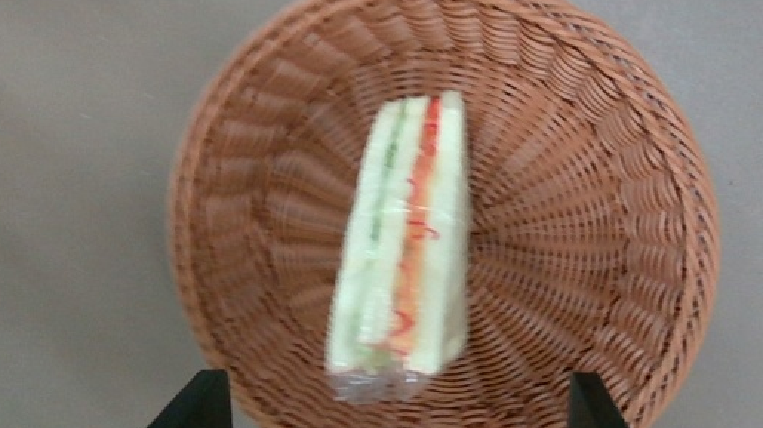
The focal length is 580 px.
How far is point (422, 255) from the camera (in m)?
0.253
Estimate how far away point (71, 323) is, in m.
0.405
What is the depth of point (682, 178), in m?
0.270
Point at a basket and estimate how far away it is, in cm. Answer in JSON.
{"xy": [591, 188], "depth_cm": 32.5}
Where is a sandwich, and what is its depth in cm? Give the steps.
Position in the image: (406, 240)
Edges: (342, 245), (467, 248)
Size in the image = sqrt((467 - 342)^2 + (248 - 245)^2) = 125 px
Actual size ≈ 5.8 cm
Depth = focal length * actual size / size in the image = 580 * 5.8 / 125 = 26.9 cm
